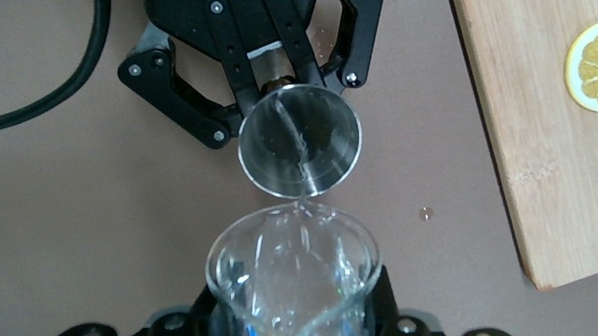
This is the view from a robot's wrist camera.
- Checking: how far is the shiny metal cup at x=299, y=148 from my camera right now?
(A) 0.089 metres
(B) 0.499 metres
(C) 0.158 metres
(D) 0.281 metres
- (C) 0.158 metres
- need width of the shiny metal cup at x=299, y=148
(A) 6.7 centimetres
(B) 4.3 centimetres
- (B) 4.3 centimetres
